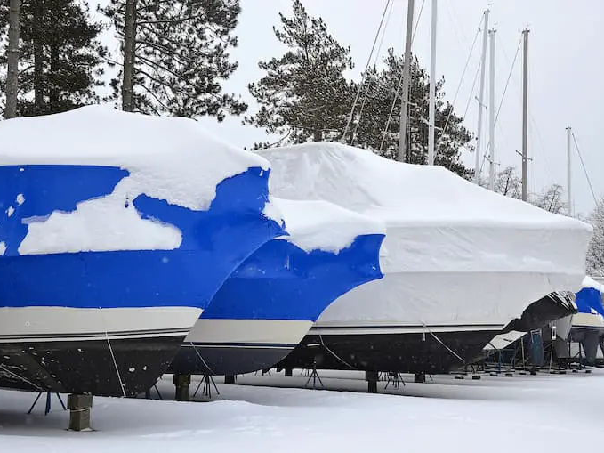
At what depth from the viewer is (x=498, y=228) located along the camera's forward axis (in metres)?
11.7

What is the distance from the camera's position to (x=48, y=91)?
69.1ft

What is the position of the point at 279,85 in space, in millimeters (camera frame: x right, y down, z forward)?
(-899, -5682, 35343)

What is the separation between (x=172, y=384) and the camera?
13788 millimetres

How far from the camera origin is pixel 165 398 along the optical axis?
11530 millimetres

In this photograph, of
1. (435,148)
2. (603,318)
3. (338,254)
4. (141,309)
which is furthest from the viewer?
(435,148)

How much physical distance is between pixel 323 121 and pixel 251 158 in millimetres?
26092

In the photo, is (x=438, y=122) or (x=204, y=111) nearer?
(x=204, y=111)

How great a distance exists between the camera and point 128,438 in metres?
7.09

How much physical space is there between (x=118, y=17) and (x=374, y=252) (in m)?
14.0

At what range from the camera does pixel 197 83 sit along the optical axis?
2256 cm

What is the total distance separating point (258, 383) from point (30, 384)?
6.89m

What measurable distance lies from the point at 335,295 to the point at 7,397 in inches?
172

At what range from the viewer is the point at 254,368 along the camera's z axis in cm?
1037

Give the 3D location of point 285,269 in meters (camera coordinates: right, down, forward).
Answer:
(-0.18, 0.49, 9.94)

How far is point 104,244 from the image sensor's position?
23.4 feet

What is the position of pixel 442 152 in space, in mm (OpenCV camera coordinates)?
(5958, -3130, 37066)

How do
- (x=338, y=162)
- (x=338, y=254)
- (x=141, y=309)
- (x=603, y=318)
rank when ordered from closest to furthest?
(x=141, y=309)
(x=338, y=254)
(x=338, y=162)
(x=603, y=318)

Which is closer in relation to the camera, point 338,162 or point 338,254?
point 338,254

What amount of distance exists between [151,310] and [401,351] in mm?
5270

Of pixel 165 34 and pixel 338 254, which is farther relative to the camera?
pixel 165 34

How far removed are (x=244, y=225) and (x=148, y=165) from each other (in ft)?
3.31

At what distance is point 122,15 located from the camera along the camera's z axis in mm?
21920
